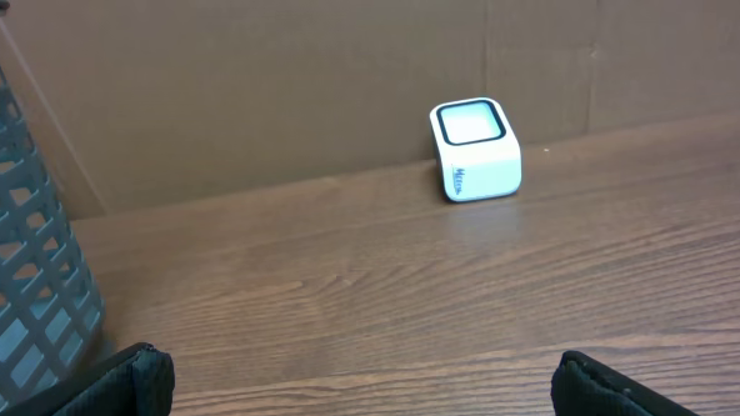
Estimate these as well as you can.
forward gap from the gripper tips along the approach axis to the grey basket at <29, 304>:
14.5 centimeters
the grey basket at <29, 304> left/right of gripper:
left
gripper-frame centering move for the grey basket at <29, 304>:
left 21.7 centimeters, down 9.1 centimeters
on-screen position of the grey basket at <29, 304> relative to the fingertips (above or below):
above
